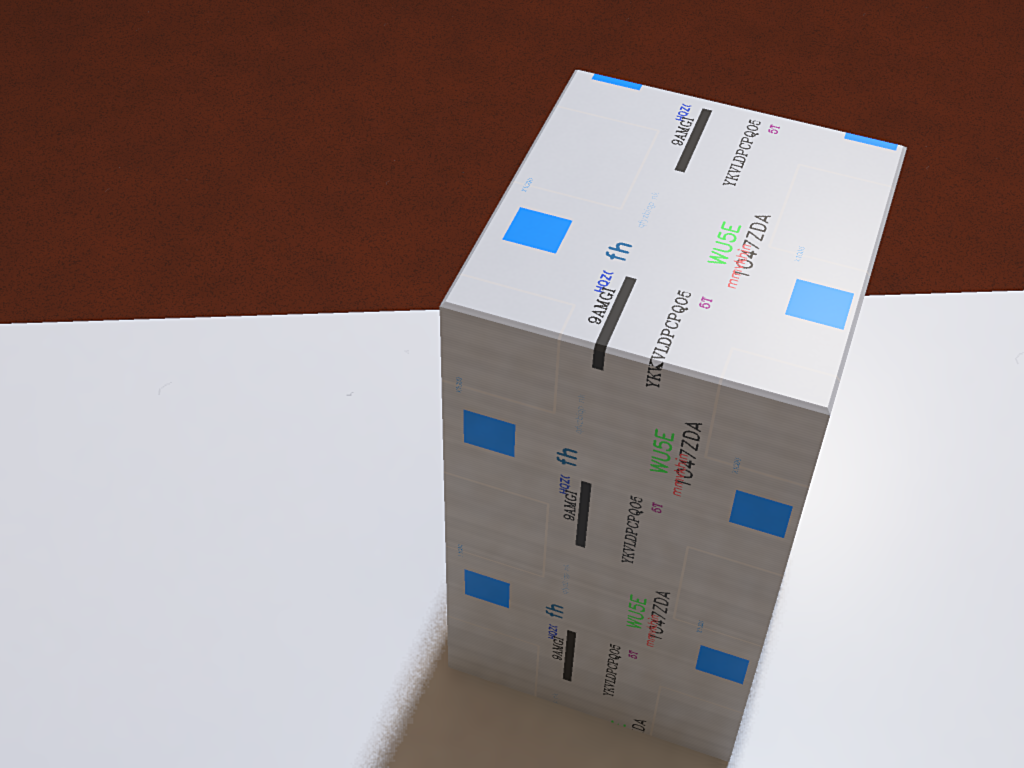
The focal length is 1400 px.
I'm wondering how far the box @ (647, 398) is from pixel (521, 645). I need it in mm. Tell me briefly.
The distance is about 94 millimeters.

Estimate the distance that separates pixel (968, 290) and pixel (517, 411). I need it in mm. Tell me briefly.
I get 1190 millimeters.

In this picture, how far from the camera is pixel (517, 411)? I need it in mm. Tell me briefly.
254 millimeters from the camera.

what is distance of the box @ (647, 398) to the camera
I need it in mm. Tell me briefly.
239 millimeters or so.

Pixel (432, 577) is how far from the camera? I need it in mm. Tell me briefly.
Looks like 348 millimeters.

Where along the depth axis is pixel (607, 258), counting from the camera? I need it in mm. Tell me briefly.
Depth: 249 millimeters.

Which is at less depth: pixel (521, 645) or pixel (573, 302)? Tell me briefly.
Pretty sure it's pixel (573, 302).

